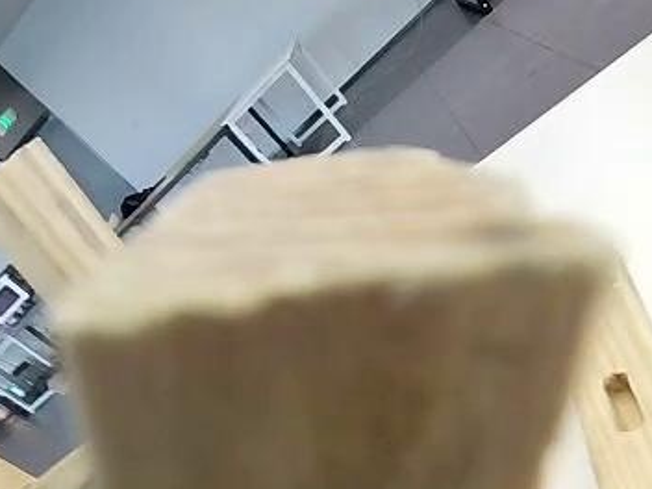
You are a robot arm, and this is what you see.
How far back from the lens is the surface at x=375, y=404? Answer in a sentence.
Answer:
The depth is 4.1 centimeters.
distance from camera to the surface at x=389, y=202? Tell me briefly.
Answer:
Close to 6.4 centimeters.
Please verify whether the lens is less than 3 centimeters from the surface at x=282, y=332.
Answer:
Nope
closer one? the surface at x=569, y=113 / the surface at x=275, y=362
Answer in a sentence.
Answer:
Pretty sure it's the surface at x=275, y=362.
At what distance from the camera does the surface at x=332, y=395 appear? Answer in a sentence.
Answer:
It's 4.1 centimeters away.
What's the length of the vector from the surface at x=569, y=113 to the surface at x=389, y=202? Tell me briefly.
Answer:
roughly 36.6 centimeters
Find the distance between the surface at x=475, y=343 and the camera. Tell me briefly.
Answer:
About 4.2 centimeters from the camera.
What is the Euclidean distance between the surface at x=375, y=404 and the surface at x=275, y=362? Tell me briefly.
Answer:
Close to 0.8 centimeters.
